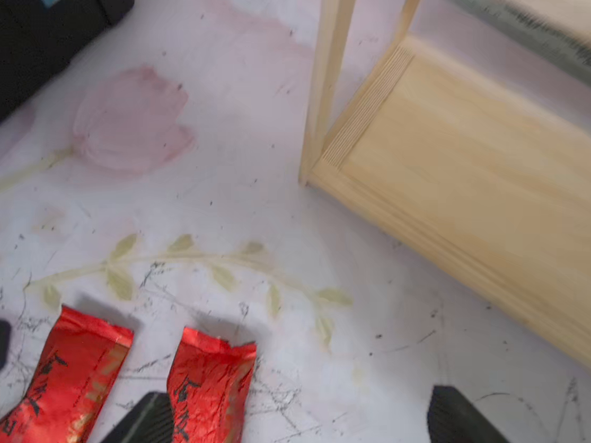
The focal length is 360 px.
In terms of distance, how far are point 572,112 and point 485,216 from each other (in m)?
0.172

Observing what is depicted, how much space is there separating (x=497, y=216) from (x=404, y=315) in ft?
0.351

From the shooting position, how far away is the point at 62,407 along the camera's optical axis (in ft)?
0.765

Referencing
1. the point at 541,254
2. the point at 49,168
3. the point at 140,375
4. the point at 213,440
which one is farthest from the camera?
the point at 49,168

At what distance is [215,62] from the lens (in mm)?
348

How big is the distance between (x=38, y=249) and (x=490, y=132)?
38.8 centimetres

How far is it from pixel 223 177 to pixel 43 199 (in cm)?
14.8

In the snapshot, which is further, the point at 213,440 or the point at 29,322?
the point at 29,322

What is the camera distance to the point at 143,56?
0.345m

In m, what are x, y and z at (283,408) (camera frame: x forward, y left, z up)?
(0.257, 0.008, -0.122)

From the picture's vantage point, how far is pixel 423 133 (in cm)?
31.0

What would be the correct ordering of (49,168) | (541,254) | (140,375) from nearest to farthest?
(140,375) → (541,254) → (49,168)

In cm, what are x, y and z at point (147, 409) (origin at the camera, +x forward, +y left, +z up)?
(8.6, 3.5, -4.1)

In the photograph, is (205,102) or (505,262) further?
(205,102)

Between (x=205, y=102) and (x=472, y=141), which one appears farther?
(x=205, y=102)

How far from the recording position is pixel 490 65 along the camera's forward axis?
36.8cm

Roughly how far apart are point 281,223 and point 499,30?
1.066 ft

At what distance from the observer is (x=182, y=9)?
367 mm

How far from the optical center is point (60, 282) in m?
0.275

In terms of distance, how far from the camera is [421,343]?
275mm

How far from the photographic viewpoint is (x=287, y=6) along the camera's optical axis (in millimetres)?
377

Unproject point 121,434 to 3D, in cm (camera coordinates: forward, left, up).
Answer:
(7.8, 3.7, -4.2)

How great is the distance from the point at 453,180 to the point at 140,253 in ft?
0.861
